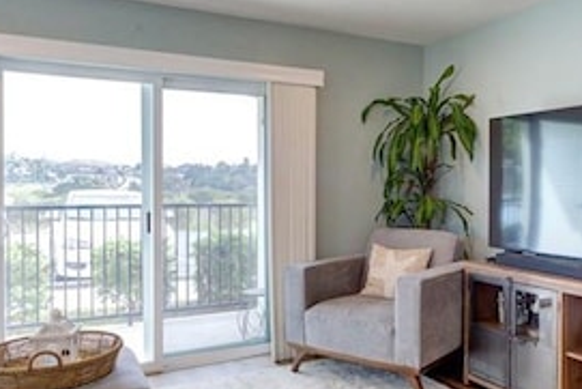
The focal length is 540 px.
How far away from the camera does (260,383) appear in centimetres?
337

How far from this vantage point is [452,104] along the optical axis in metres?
3.88

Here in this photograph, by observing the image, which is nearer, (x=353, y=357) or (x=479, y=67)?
(x=353, y=357)

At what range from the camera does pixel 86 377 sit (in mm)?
2110

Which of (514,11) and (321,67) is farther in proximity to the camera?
(321,67)

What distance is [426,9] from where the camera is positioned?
3459mm

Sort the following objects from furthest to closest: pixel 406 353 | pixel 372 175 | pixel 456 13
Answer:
1. pixel 372 175
2. pixel 456 13
3. pixel 406 353

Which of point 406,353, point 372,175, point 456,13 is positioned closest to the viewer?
point 406,353

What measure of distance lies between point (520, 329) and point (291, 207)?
178cm

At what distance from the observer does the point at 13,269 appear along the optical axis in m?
3.60

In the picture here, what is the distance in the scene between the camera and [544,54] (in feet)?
10.5

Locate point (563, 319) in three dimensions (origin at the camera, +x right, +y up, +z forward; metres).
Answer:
(1.37, -0.62, 2.48)

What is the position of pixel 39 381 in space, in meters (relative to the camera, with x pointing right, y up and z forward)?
(-0.83, -0.64, 2.04)

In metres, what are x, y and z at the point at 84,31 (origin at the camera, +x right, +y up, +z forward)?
(-1.18, 0.98, 3.52)

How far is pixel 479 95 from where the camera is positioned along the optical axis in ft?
12.3

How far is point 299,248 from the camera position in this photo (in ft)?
12.9

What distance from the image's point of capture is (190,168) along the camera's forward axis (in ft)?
12.7

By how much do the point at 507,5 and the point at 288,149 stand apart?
1763 mm

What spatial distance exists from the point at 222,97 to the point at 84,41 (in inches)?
34.9

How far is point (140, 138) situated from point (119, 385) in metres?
2.01

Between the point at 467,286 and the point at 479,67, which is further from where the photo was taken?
the point at 479,67

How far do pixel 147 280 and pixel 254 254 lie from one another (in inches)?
29.6

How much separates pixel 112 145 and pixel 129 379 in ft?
6.31
